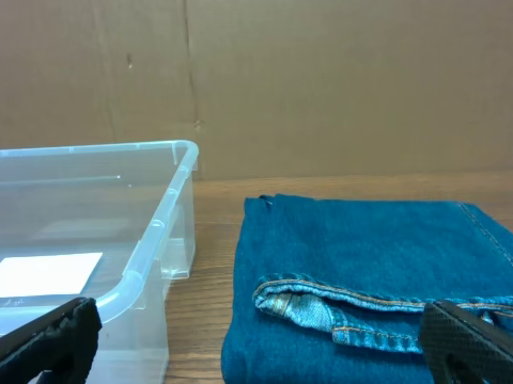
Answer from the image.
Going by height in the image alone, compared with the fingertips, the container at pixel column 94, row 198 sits higher.
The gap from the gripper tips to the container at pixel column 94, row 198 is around 39.6 cm.
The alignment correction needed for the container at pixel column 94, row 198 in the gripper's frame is 20.8 cm left and 11.8 cm down.
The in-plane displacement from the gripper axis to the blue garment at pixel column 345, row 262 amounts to 8.2 cm right and 13.0 cm down.
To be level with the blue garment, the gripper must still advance 20.2 cm.
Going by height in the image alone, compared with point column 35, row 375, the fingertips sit higher.
